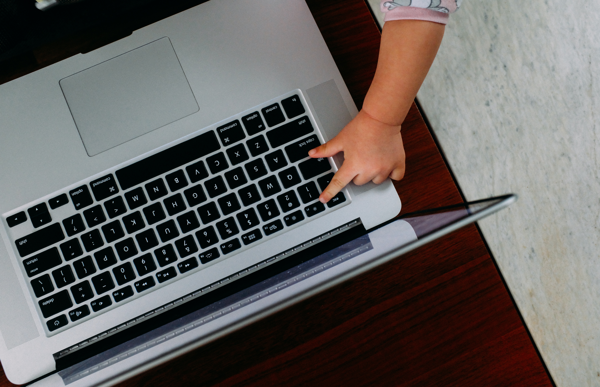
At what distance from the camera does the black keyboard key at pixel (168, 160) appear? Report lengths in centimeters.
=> 37.1 centimetres
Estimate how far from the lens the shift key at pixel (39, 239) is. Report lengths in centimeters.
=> 35.9 centimetres
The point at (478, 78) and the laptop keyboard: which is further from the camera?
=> the point at (478, 78)
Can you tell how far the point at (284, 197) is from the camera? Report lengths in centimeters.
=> 36.6 centimetres
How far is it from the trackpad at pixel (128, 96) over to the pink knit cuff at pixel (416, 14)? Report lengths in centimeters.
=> 25.6 centimetres
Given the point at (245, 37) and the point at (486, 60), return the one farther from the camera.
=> the point at (486, 60)
